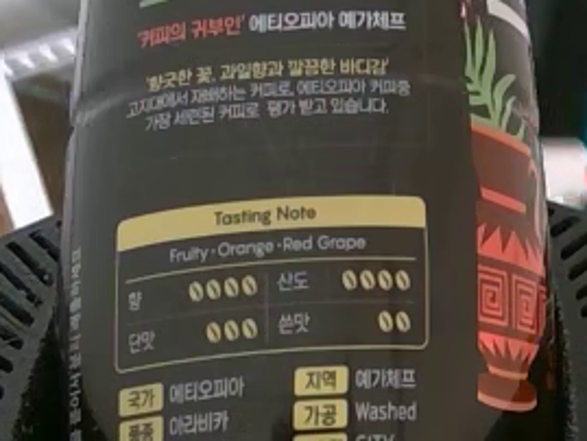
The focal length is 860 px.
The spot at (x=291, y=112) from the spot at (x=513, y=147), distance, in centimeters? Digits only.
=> 2.6
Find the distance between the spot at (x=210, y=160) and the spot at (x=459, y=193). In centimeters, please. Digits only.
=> 2.6
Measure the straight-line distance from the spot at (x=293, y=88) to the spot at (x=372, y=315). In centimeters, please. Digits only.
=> 2.5
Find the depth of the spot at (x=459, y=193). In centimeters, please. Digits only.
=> 9.0
